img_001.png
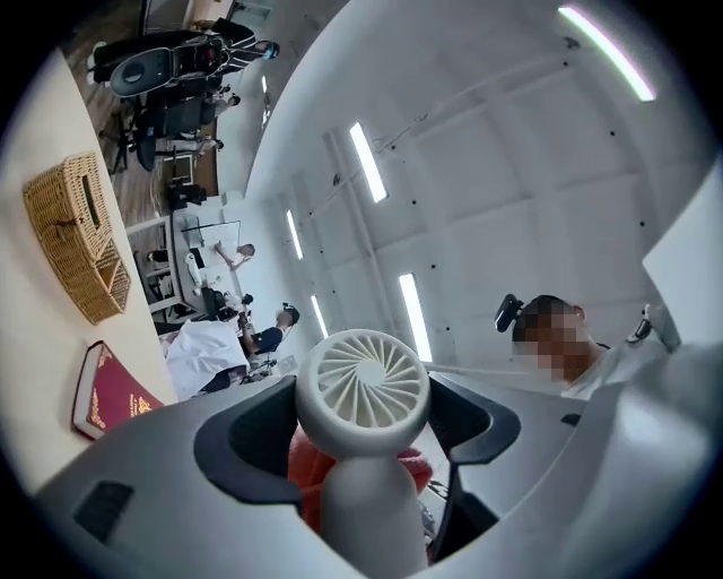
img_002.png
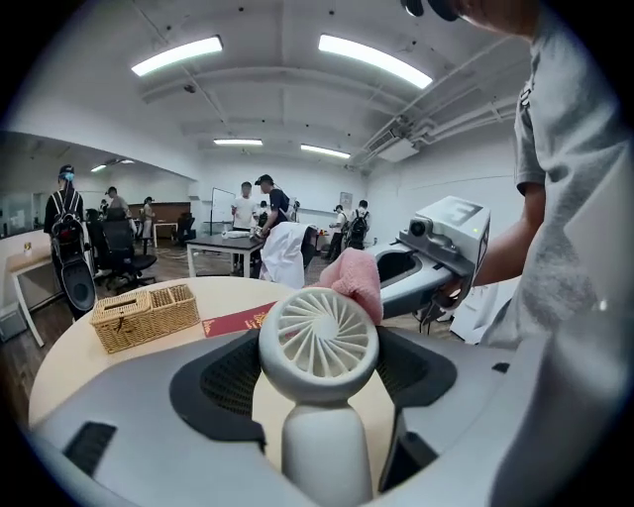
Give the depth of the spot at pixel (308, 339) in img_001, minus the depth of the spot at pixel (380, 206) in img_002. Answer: 1.07 m.
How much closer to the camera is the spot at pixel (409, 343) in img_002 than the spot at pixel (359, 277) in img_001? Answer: 3.65 m.
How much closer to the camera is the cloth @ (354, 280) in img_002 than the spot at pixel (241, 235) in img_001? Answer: 4.00 m.
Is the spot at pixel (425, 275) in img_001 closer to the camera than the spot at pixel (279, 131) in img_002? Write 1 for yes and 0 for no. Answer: 1
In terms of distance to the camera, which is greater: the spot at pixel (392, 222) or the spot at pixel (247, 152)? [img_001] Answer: The spot at pixel (247, 152).
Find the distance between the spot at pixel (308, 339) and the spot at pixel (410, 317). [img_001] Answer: 3.83 m.
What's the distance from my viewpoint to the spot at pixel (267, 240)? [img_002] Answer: 1.27 m.
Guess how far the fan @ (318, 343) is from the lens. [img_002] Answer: 0.07 m.
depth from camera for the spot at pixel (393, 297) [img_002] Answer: 0.11 m.
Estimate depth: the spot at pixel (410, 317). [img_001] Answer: 2.21 m.
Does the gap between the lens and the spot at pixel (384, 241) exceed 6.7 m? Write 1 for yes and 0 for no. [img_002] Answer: 0
